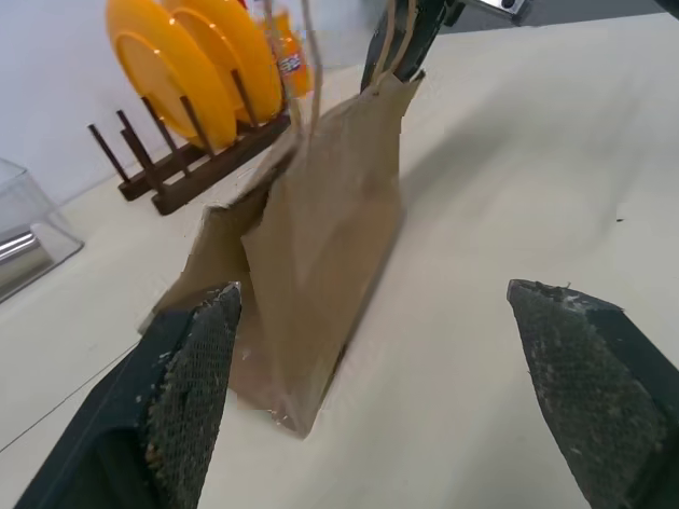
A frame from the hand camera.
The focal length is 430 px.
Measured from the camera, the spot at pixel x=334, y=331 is 226 millimeters away.
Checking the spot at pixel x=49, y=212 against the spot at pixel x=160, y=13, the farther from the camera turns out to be the spot at pixel x=49, y=212.
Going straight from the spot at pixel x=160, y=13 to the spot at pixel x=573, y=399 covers 457 millimeters.
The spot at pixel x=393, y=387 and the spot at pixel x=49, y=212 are 529 millimeters apart.
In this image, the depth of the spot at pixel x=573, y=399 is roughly 75 millimeters.
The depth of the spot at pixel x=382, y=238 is 273 millimeters.
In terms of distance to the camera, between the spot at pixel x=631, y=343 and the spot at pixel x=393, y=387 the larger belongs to the spot at pixel x=393, y=387.
